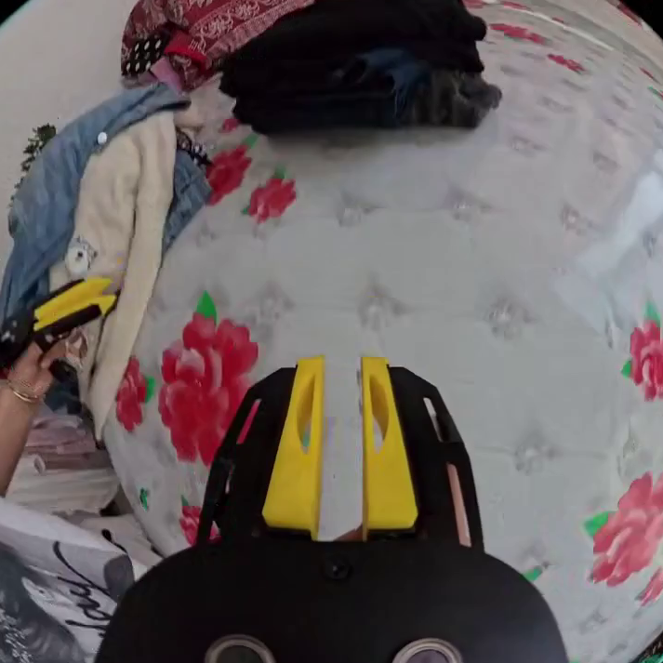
What distance separates the surface at <448, 289> from the camera?
1. 0.159 m 2. 0.251 m 3. 0.396 m 4. 0.101 m

2. 0.251 m

What distance separates the surface at <206, 146> from the camera?
1. 0.255 m 2. 0.519 m

2. 0.519 m

What distance separates the surface at <216, 192> from the camera?
1. 0.250 m 2. 0.442 m 3. 0.080 m 4. 0.142 m

2. 0.442 m

What distance separates the surface at <313, 150> from the camera?
1. 0.549 m 2. 0.369 m

2. 0.369 m

What distance separates the surface at <215, 376> from the camera?
1. 0.536 m 2. 0.335 m 3. 0.857 m 4. 1.370 m

2. 0.335 m

What distance separates the surface at <335, 180> from the camera?
1. 0.336 m 2. 0.940 m 3. 0.474 m 4. 0.667 m

1. 0.336 m

